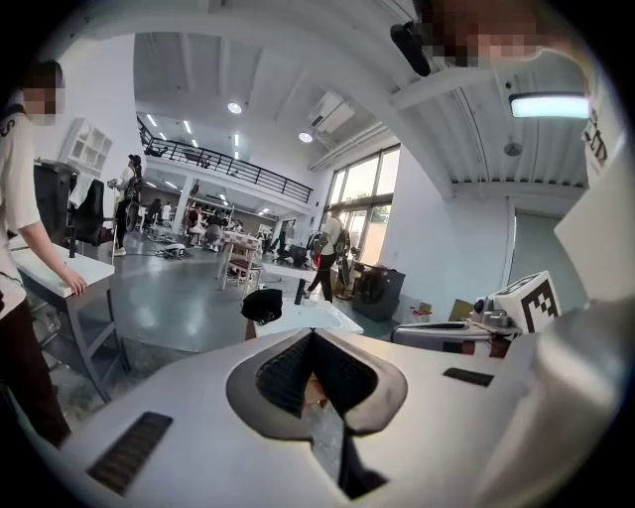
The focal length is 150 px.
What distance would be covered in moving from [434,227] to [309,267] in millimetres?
4191

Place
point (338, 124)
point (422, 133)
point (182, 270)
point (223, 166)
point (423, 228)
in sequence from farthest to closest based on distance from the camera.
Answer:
point (223, 166) → point (338, 124) → point (423, 228) → point (182, 270) → point (422, 133)

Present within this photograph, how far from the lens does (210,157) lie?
4.619 metres

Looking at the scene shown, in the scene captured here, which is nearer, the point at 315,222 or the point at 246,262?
the point at 246,262

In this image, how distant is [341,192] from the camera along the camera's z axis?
5584mm

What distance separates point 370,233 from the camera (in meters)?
4.007

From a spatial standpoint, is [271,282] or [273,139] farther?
[273,139]

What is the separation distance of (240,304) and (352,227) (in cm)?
395.3

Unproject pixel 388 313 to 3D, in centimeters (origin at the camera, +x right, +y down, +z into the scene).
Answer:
(124.3, 102.8, 231.9)

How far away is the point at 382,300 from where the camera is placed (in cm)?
219.4

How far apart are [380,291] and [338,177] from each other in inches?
215.41

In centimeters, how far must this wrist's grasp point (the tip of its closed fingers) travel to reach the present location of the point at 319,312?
94.0

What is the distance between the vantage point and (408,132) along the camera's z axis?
1.212 metres

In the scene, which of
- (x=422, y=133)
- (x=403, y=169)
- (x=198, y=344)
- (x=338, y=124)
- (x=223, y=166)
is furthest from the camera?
(x=223, y=166)

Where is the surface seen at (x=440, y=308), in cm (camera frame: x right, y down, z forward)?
(202.5, 89.7, 194.9)

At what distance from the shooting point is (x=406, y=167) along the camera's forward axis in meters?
2.996

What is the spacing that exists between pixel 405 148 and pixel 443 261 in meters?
3.036

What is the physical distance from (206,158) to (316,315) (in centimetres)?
715.1

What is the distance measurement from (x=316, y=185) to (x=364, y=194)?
3262 millimetres

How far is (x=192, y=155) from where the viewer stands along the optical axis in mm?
4286

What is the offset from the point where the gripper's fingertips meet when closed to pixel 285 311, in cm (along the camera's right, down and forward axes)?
(-19.0, 29.0, 73.4)

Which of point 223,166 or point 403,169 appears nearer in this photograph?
point 403,169

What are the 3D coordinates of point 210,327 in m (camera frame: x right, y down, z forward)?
(-0.922, 0.657, 1.074)

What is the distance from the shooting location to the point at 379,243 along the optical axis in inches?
144.38

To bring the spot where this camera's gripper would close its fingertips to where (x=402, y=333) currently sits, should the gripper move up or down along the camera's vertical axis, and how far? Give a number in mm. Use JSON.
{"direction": "down", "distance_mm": 27}

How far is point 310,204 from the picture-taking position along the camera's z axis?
6.999 metres

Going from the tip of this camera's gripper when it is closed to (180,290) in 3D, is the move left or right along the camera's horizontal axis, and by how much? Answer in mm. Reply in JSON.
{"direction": "left", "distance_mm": 1680}
